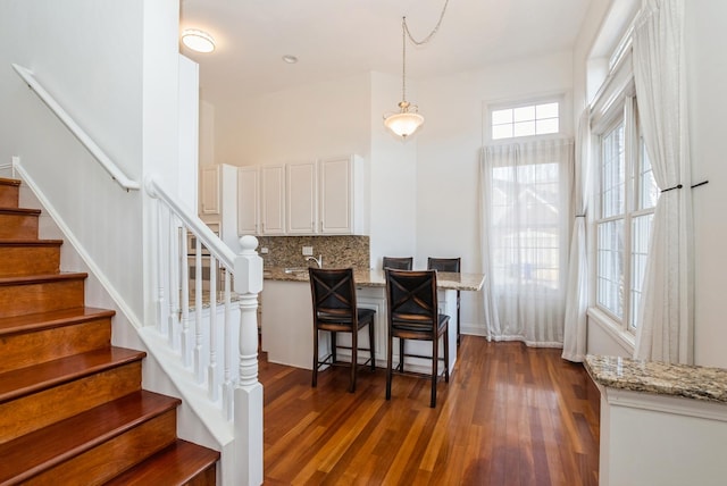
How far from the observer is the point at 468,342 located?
423 centimetres

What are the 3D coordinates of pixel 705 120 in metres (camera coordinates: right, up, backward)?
(1.47, 0.53, -1.46)

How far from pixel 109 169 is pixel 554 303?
4.44 m

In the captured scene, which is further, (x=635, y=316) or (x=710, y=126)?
(x=635, y=316)

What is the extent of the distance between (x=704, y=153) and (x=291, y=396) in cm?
292

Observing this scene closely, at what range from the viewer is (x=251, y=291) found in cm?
152

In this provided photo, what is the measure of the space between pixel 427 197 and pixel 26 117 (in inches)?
159

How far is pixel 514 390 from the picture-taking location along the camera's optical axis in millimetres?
2865

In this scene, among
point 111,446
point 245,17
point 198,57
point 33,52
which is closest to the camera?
point 111,446

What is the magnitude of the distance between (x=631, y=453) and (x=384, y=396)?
6.59ft

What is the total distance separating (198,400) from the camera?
163cm

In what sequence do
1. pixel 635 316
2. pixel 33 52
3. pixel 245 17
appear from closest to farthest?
pixel 33 52 < pixel 635 316 < pixel 245 17

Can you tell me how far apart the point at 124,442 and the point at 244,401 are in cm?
49

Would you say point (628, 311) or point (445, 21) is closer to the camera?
point (628, 311)

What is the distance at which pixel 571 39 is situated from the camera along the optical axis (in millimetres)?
3809

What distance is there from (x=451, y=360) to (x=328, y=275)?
1.51 metres

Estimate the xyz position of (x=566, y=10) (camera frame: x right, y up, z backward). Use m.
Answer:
(1.99, 2.28, -3.32)

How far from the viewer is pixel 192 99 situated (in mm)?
2332

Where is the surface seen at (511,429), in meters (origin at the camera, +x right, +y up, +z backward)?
(0.99, -1.25, -2.27)

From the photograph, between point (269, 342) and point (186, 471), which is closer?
point (186, 471)

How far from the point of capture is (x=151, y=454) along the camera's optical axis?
1532mm

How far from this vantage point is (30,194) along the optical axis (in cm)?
208

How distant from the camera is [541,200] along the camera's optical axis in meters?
4.14
